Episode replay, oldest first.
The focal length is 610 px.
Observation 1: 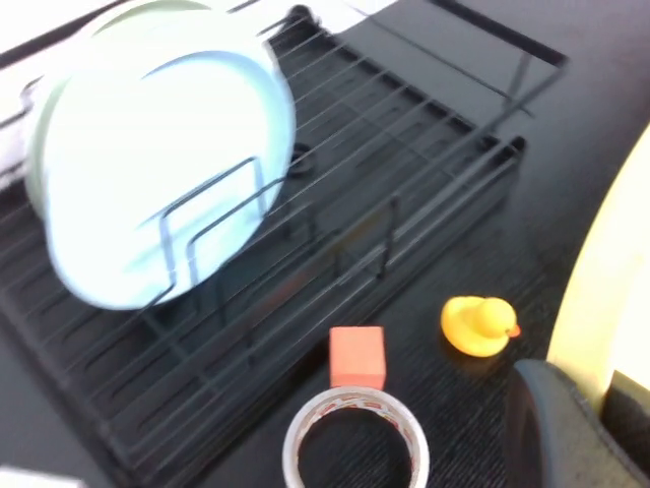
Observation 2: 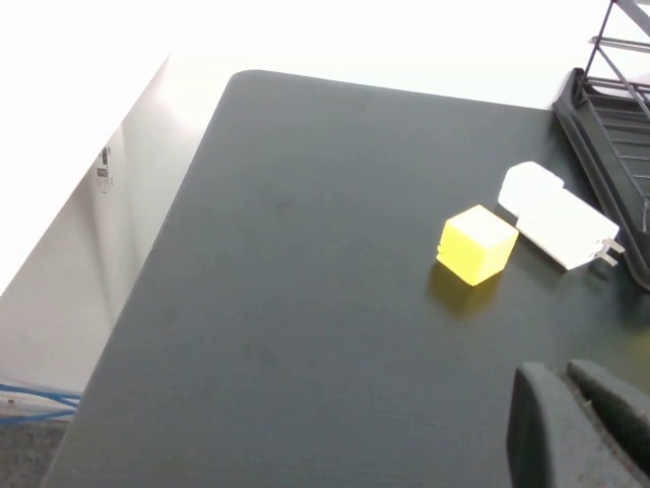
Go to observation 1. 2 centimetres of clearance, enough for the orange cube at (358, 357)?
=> No.
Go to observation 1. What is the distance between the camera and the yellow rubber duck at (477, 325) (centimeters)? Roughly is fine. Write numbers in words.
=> Forty-five centimetres.
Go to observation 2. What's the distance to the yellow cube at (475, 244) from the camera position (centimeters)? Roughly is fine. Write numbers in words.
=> Forty-two centimetres.
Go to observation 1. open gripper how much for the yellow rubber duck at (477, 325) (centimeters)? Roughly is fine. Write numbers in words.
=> Six centimetres.
